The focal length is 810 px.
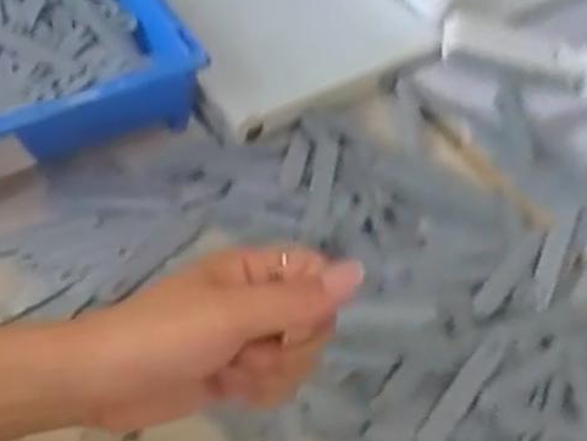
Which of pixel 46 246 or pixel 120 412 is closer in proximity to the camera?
pixel 120 412

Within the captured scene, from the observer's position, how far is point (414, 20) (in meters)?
0.70

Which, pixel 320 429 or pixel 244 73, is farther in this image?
pixel 244 73

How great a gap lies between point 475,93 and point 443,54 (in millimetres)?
40

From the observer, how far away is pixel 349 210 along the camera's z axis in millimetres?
568

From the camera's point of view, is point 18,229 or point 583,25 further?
point 583,25

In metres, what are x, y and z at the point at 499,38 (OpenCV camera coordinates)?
(0.164, -0.148, 0.691)

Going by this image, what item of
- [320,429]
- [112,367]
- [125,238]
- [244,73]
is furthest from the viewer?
[244,73]

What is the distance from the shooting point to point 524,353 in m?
0.53

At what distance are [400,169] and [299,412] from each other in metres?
0.21

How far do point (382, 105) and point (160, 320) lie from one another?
0.35 m

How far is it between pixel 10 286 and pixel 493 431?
0.31 m

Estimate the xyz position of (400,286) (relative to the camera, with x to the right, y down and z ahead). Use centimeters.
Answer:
(6.7, 4.3, 54.4)

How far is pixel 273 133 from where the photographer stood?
1.999ft

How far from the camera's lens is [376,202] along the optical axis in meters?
0.58

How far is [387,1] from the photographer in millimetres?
701

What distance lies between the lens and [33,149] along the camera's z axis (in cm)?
51.9

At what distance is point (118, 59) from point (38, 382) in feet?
0.93

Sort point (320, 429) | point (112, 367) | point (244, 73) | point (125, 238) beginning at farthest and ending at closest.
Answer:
1. point (244, 73)
2. point (125, 238)
3. point (320, 429)
4. point (112, 367)

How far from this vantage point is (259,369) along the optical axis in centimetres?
36.3

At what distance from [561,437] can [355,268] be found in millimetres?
226

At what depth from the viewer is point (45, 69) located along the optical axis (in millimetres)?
540

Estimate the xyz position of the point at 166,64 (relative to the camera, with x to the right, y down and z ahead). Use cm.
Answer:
(-8.8, -10.6, 54.5)
